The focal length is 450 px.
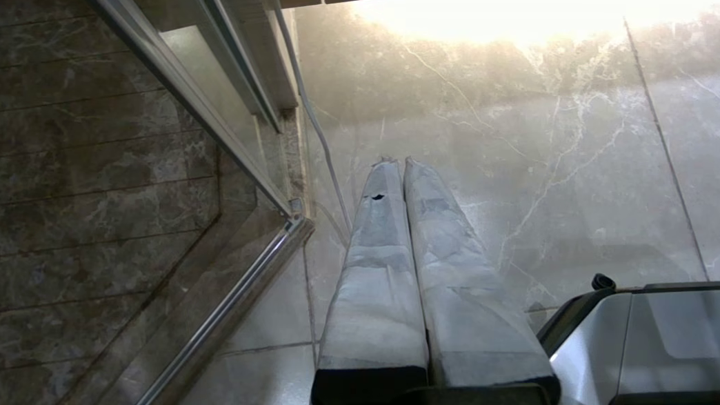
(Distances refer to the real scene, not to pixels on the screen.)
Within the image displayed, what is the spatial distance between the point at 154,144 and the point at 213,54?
0.962 ft

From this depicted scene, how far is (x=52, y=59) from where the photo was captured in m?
0.632

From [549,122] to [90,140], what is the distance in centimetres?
64.3

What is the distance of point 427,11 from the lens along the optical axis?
2.288 ft

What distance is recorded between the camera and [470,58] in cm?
67.6

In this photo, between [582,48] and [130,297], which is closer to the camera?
[130,297]

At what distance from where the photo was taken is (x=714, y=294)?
374 mm

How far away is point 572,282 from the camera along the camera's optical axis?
59.5 cm

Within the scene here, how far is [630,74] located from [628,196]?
0.190 m

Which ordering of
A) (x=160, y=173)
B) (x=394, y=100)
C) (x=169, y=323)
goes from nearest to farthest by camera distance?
1. (x=169, y=323)
2. (x=160, y=173)
3. (x=394, y=100)

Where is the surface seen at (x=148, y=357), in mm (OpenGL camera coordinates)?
(-249, -180, -522)

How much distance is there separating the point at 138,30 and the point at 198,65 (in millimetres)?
103

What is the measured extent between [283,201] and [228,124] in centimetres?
20.2

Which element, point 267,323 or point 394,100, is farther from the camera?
point 394,100

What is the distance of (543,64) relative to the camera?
67.3cm

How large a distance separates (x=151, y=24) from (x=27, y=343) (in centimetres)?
49.7

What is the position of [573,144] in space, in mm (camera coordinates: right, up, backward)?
(300, 83, -642)

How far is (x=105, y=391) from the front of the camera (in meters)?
0.516

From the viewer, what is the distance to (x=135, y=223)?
57.5 centimetres

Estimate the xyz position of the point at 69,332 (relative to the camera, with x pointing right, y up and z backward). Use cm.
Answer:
(-34.9, -15.6, -53.2)

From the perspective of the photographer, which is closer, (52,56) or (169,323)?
(169,323)

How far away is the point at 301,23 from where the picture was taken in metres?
0.695

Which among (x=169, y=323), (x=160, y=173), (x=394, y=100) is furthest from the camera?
(x=394, y=100)
